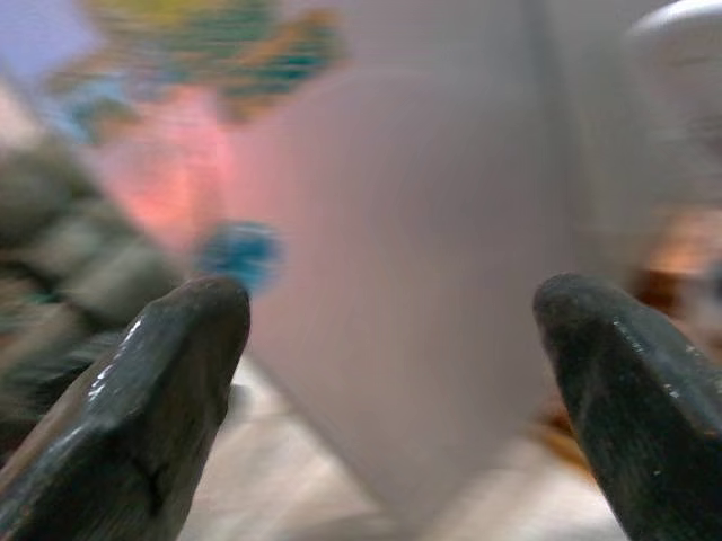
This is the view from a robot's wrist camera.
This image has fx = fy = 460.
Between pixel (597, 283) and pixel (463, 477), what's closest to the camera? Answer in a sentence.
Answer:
Comparing pixel (597, 283) with pixel (463, 477), the nearer to the camera is pixel (597, 283).
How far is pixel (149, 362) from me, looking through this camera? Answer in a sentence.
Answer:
The distance between the lens and pixel (149, 362) is 6.4 cm.
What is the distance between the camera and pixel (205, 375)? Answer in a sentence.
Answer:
Pixel (205, 375) appears at a camera distance of 7.4 cm.
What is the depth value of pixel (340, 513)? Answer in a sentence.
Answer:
From the viewpoint of this photo, pixel (340, 513) is 90.0 cm away.
